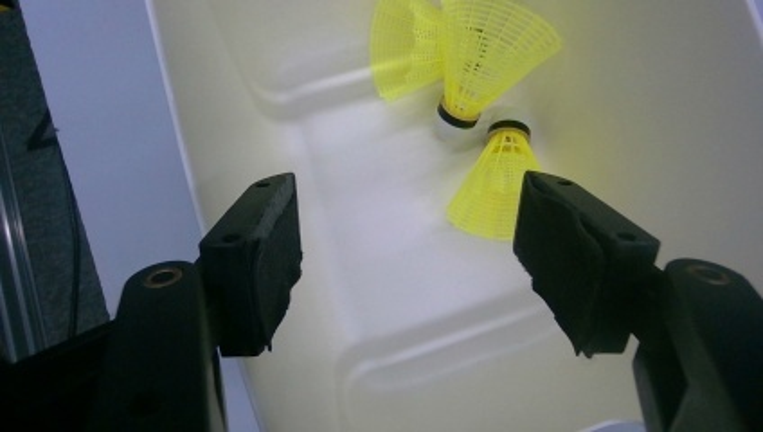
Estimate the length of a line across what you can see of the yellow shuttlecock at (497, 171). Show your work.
Real span ≈ 7.4 cm
Endpoints: (475, 235), (516, 121)
Span in pixels = √((516 − 475)² + (235 − 121)²) = 121 px
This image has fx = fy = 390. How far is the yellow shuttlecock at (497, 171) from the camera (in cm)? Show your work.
Depth = focal length × real span / span in pixels = 390 × 7.4 / 121 = 23.9 cm
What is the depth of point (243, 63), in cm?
25.0
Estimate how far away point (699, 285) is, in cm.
6.7
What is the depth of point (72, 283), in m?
0.865
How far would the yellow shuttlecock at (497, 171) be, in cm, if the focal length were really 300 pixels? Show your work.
Depth = focal length × real span / span in pixels = 300 × 7.4 / 121 = 18.3 cm
